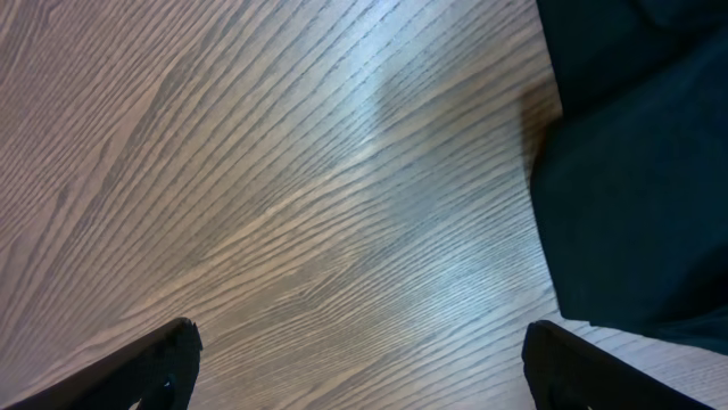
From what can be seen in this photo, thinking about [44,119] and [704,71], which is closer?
[704,71]

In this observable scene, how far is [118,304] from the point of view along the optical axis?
0.364 metres

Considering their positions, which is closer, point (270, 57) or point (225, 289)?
point (270, 57)

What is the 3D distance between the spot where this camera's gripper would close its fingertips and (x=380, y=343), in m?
0.243

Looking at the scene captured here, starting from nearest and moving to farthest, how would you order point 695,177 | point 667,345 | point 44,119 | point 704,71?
point 704,71
point 695,177
point 667,345
point 44,119

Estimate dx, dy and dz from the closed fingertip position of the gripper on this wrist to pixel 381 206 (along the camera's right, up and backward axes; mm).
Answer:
(15, 32, -174)

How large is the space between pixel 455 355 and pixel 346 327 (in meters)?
0.096

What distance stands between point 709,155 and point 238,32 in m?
0.293

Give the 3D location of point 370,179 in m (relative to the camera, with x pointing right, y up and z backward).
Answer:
(0.007, 0.017, -0.262)

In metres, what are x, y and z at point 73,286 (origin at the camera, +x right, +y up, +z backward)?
(-0.287, -0.083, -0.365)

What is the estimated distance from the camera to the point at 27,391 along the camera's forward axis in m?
0.457

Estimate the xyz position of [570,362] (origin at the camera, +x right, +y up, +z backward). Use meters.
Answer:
(0.043, -0.032, -0.074)

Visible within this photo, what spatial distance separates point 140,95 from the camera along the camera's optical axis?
10.59 inches

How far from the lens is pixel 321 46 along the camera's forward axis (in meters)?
0.233

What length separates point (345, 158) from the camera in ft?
0.852

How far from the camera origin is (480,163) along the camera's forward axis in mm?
243

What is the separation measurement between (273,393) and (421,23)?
0.360m

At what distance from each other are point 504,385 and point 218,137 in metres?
0.309

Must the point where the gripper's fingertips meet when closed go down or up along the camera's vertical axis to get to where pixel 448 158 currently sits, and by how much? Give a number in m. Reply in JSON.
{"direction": "up", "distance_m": 0.064}

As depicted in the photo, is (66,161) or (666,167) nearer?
(666,167)

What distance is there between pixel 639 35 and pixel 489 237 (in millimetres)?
144

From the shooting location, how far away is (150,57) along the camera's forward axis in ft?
0.840

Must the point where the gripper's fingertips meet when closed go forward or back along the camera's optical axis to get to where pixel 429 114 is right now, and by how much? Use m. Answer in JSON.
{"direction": "forward", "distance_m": 0.142}

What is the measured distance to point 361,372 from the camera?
33.9 cm

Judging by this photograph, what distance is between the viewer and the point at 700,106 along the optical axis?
200mm

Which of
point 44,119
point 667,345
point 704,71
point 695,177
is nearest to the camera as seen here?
point 704,71

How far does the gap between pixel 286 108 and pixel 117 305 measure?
27.7 cm
